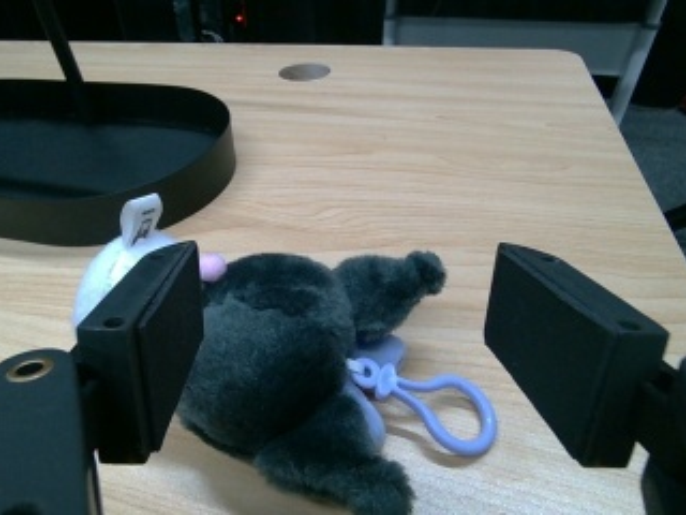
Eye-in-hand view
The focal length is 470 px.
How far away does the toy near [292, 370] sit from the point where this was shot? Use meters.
0.128 m
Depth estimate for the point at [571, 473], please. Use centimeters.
15.2 cm
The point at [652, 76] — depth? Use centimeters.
198.3 cm
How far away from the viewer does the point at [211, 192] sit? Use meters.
0.271 m
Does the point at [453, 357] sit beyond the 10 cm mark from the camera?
yes
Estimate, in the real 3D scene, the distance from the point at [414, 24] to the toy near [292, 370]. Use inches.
46.8 in
